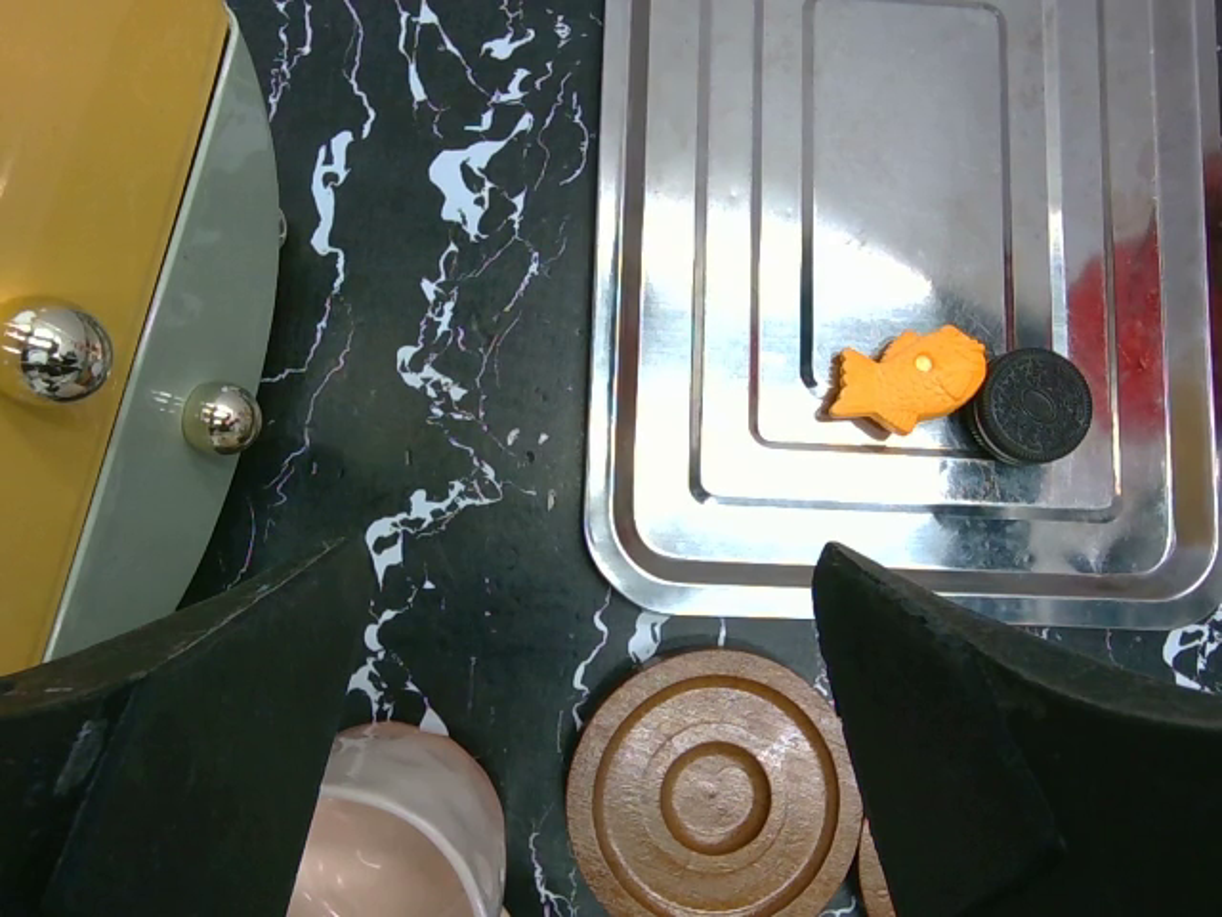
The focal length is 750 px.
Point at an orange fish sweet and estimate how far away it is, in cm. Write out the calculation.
Position in the image: (927, 373)
Endpoints: (832, 405), (985, 358)
Span in the image = √((985 − 832)² + (405 − 358)²) = 160 px
True span ≈ 6.1 cm
Distance = focal length × true span ÷ span in the image = 750 × 6.1 ÷ 160 = 28.6 cm
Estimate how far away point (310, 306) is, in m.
0.293
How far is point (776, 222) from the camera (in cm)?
30.3
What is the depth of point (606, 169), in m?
0.300
